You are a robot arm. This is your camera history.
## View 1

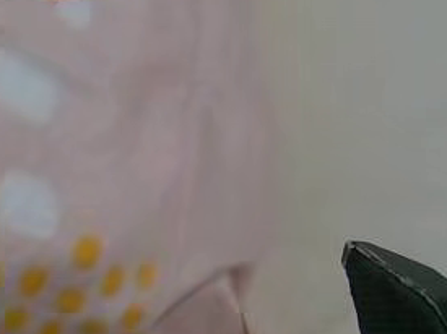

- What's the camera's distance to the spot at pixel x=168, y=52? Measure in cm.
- ~21.5 centimetres
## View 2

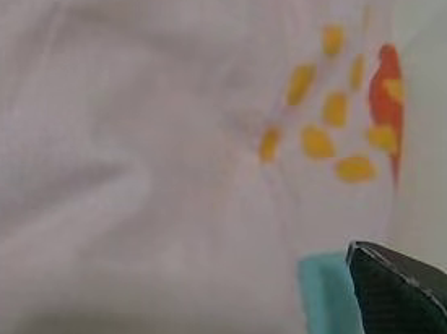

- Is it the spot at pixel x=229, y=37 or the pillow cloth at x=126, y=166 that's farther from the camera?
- the spot at pixel x=229, y=37
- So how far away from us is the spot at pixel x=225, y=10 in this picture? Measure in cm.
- ~15.6 centimetres
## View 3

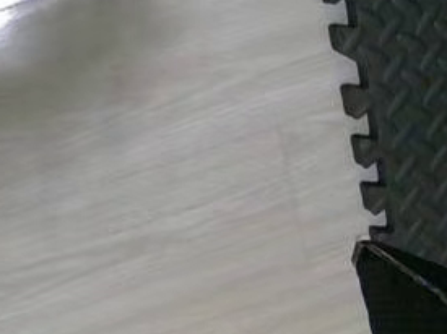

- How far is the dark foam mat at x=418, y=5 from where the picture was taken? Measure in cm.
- ~64.3 centimetres
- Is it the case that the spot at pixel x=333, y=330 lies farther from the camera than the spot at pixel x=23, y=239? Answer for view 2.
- yes
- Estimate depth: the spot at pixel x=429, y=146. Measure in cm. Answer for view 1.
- ~26.0 centimetres
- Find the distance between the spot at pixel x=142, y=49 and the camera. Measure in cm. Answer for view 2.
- ~13.6 centimetres
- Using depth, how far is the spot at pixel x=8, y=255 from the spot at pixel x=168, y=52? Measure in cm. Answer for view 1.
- ~9.6 centimetres
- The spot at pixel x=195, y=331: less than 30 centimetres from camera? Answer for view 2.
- yes
